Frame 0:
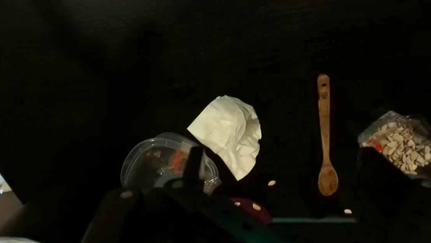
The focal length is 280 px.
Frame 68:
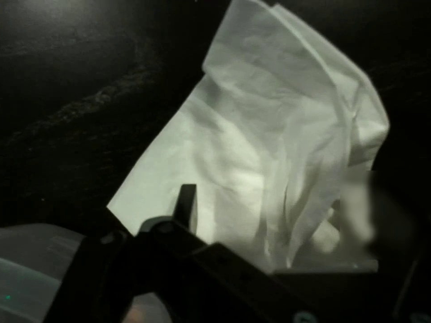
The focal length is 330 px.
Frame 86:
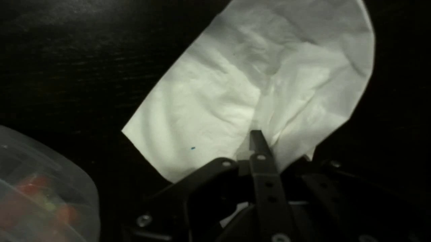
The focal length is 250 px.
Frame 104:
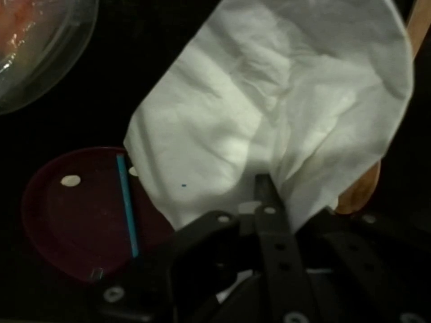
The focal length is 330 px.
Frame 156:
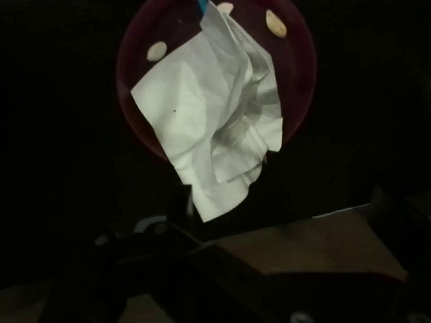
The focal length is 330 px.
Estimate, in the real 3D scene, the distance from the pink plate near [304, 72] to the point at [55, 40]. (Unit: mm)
~231 millimeters
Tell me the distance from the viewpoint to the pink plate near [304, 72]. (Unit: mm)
~323 millimeters
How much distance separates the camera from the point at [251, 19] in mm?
~298 millimeters
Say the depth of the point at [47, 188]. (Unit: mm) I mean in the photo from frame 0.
~645 millimeters
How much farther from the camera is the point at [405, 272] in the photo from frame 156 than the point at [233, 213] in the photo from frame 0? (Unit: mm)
272 millimeters
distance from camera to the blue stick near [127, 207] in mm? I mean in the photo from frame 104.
~341 millimeters
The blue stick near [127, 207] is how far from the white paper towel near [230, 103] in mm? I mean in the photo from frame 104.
~210 millimeters
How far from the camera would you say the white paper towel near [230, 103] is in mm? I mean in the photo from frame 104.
~173 millimeters
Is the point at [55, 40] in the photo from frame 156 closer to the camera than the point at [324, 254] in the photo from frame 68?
no
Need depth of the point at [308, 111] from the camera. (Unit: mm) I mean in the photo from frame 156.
~337 millimeters
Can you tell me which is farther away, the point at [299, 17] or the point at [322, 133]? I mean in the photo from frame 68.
the point at [299, 17]
